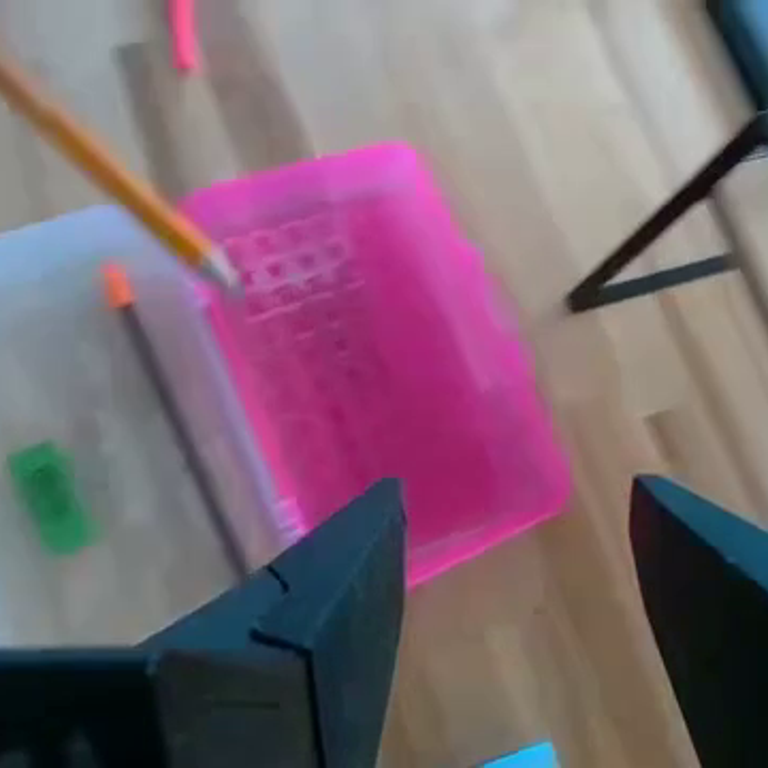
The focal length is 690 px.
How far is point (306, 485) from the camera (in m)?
0.34
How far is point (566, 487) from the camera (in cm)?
35.0
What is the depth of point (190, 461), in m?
0.33
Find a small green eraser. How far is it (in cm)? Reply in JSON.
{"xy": [39, 466], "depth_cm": 30.9}
